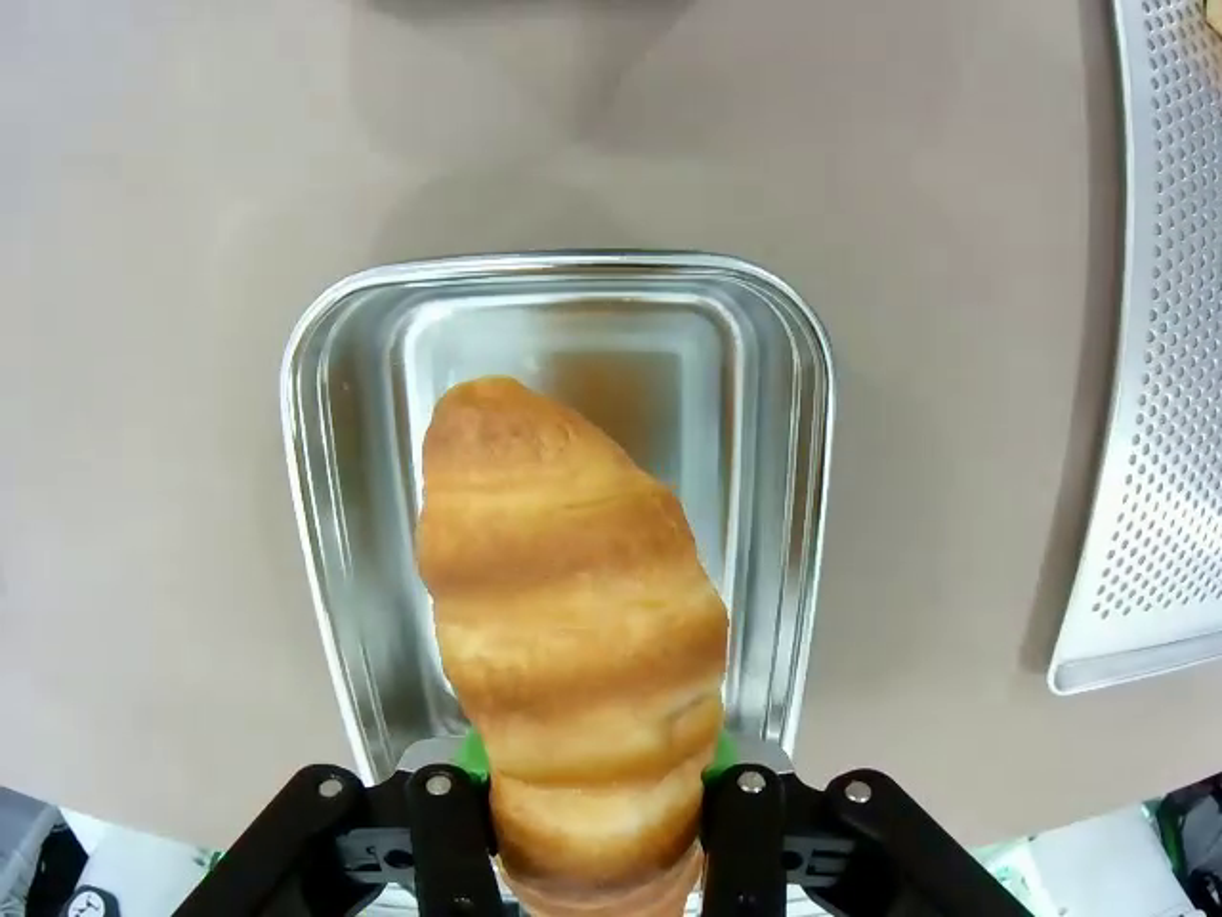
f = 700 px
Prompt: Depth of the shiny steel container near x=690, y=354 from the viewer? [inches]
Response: 7.8 in.

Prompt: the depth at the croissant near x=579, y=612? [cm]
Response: 10.0 cm.

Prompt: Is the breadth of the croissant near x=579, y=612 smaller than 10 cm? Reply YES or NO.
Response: YES.

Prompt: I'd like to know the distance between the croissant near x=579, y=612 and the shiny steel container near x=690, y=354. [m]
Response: 0.116 m.

